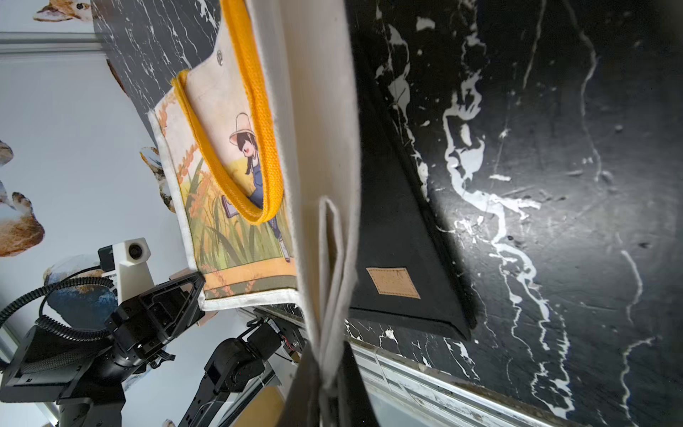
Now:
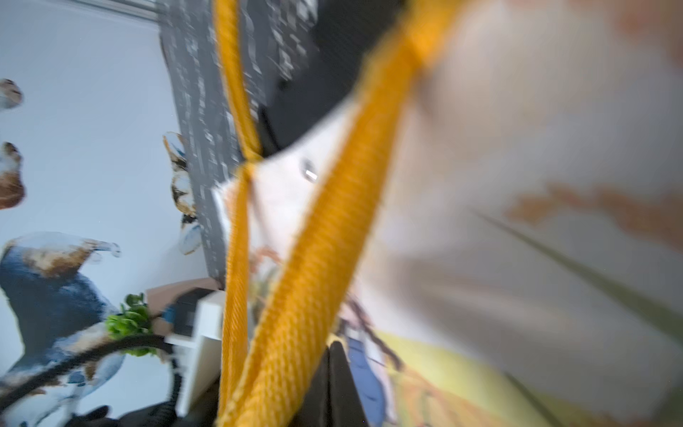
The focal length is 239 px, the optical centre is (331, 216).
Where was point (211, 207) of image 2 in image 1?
hidden
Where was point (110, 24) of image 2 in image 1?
[61, 64]
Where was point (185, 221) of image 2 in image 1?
hidden
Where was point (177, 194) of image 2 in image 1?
[167, 199]
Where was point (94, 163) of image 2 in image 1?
[90, 191]
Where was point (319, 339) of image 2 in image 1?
moved
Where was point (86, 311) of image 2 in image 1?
hidden
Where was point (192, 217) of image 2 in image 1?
hidden
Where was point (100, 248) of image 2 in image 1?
hidden
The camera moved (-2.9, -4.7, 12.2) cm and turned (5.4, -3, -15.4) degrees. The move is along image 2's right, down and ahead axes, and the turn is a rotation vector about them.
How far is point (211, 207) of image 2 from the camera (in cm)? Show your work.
Same point in image 1: hidden, so can't triangulate
Depth: about 44.3 cm
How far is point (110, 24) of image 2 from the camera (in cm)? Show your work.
Same point in image 1: (61, 64)
Lens distortion: small, but non-square pixels can throw off triangulation
Depth: about 53.1 cm
